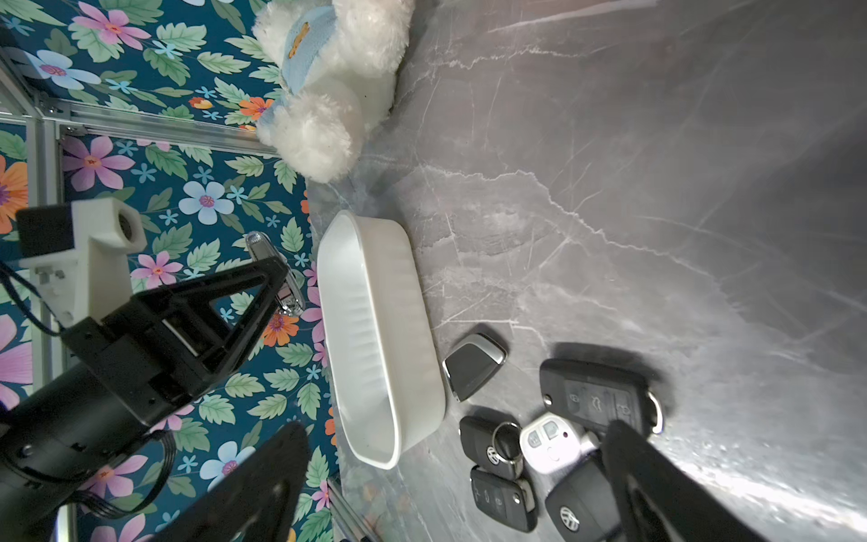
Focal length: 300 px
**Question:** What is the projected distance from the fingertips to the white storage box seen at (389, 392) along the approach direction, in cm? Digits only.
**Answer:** 12.6

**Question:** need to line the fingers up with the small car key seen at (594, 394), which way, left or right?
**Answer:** right

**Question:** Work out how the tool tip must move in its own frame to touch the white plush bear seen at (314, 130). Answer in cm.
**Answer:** left by 10.2; up by 7.0; forward by 19.1

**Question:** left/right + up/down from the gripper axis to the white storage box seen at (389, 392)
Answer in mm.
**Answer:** left by 48; down by 121

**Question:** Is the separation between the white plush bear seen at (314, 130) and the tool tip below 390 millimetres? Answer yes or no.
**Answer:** Yes.

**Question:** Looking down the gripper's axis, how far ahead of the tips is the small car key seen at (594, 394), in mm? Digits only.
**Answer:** 62

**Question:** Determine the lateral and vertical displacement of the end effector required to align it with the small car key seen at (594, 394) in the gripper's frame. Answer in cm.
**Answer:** right by 8.4; down by 5.0

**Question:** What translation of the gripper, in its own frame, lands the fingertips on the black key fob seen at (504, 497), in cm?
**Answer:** right by 4.5; down by 16.6; forward by 7.2

